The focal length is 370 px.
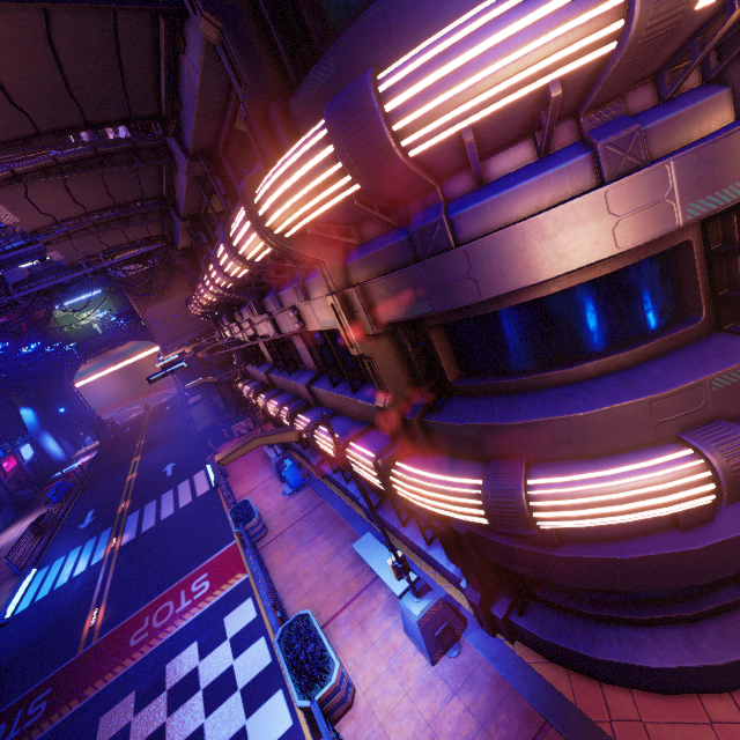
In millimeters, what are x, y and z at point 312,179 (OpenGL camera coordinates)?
(-613, 2038, -3965)

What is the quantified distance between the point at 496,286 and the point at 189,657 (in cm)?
1333

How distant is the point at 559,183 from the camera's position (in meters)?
3.84

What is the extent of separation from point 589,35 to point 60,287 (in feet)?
101

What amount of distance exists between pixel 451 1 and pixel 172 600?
17434 millimetres

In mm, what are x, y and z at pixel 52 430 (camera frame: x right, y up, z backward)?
(-41229, -7885, -48062)

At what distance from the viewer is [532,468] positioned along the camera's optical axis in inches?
192

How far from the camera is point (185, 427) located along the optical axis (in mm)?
37969

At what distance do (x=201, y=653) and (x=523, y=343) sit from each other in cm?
1248

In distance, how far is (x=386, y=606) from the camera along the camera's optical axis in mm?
9422

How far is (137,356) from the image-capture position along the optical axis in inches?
3002

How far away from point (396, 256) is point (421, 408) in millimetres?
2465

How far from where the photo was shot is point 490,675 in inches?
281

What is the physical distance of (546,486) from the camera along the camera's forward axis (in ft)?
14.9

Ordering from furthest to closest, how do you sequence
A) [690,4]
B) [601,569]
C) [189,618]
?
[189,618]
[601,569]
[690,4]

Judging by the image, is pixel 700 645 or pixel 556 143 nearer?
pixel 556 143

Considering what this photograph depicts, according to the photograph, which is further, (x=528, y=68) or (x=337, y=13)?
(x=337, y=13)

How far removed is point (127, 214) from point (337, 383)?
9.40 meters

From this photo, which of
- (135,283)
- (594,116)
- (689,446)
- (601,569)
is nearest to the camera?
(594,116)

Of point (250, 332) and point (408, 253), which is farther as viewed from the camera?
point (250, 332)

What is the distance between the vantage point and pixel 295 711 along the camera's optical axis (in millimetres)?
8219

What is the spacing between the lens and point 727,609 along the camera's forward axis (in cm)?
584

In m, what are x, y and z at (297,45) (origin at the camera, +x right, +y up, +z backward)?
(-0.87, 3.92, -4.48)
